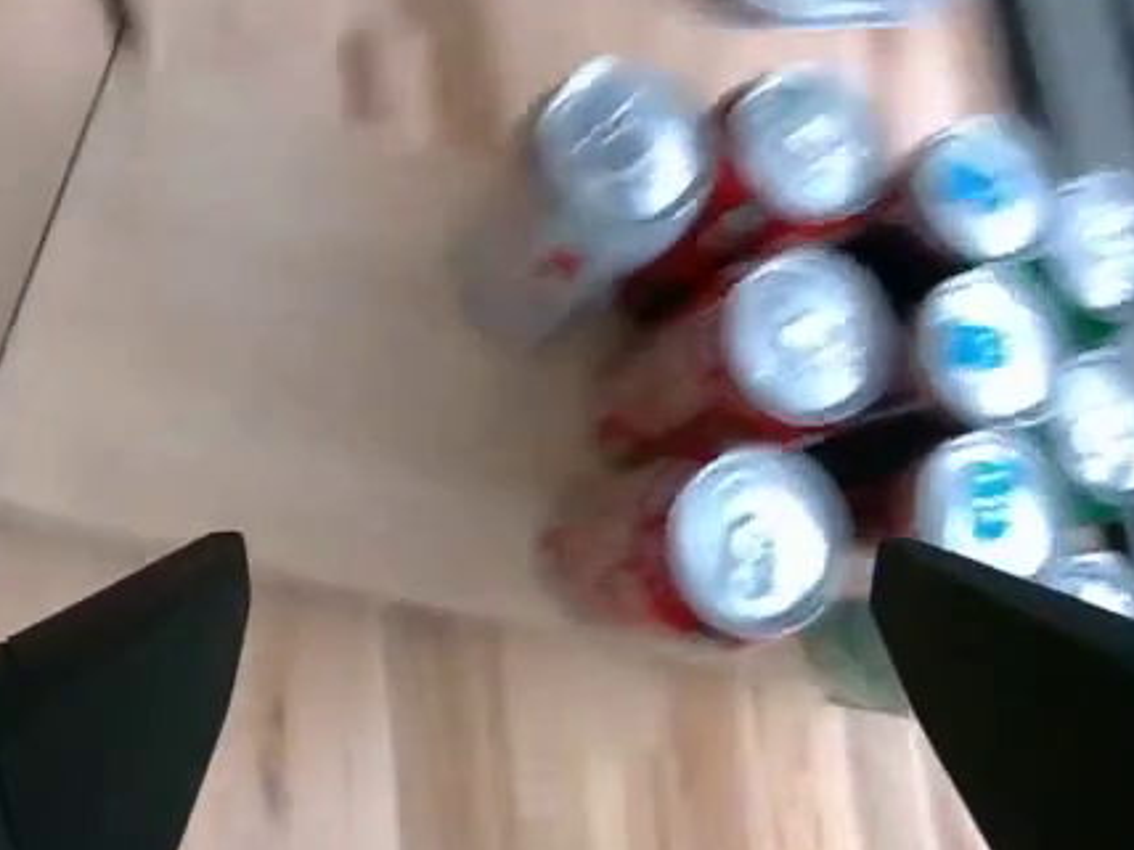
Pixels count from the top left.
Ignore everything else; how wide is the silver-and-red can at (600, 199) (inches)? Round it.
About 2 inches
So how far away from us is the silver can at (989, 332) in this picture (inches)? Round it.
About 10 inches
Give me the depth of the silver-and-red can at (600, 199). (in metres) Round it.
About 0.25 metres
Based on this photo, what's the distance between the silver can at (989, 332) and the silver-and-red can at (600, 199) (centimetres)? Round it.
About 13 centimetres
